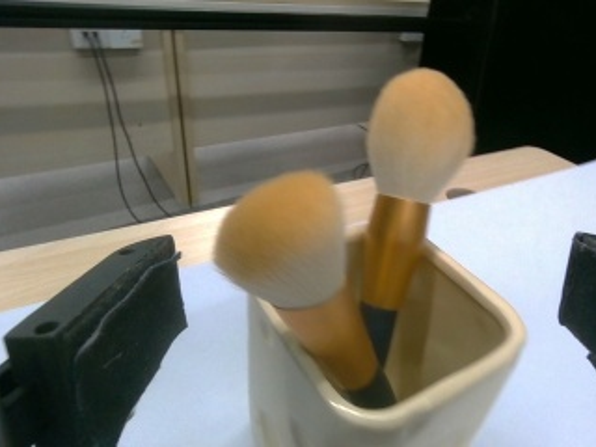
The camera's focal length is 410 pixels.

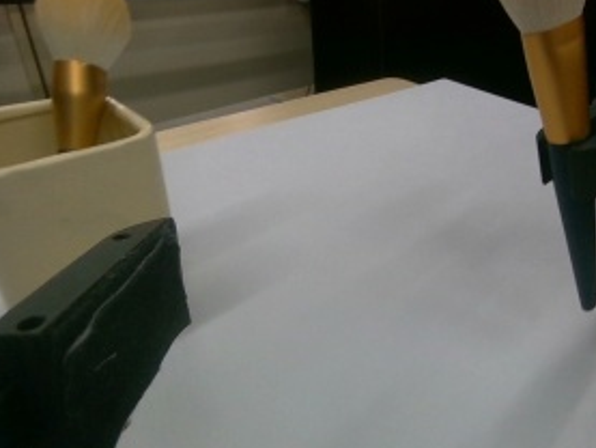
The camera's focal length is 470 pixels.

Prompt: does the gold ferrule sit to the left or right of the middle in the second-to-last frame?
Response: right

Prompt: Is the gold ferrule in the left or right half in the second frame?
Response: right

